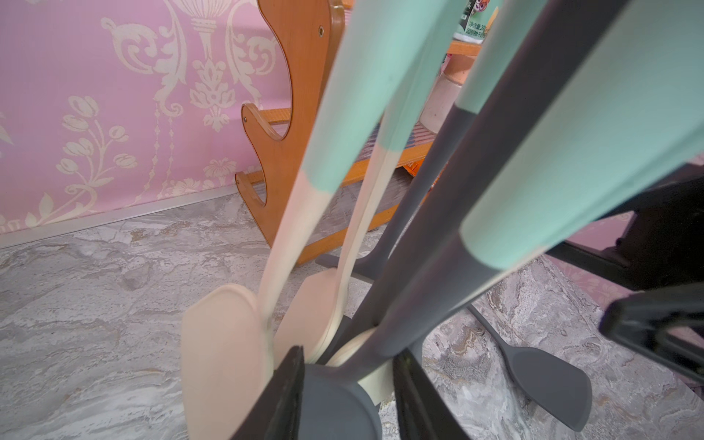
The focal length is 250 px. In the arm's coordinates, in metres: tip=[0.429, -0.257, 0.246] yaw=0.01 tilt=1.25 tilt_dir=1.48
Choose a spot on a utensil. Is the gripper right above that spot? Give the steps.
Utensil: pixel (548, 379)
Spot straight below the gripper: (287, 427)
Gap right in the image ≈ 0.348 m
Gap up in the image ≈ 0.053 m
Image right, in the arm's axes = (cos(yaw), sin(yaw)) = (cos(0.01), sin(0.01)) = (1.000, 0.010)
Image up, in the arm's axes = (-sin(yaw), cos(yaw)) = (-0.010, 1.000)
Move = gap right × image right + gap up × image up = 0.348 × (1.000, 0.010) + 0.053 × (-0.010, 1.000) = (0.347, 0.056) m
New position = tip + move = (0.429, -0.257) + (0.347, 0.056) = (0.776, -0.201) m
Length of the move = √(0.347² + 0.056²) = 0.351 m
Lined up (within 0.02 m)? 0.351 ≥ 0.02, so no
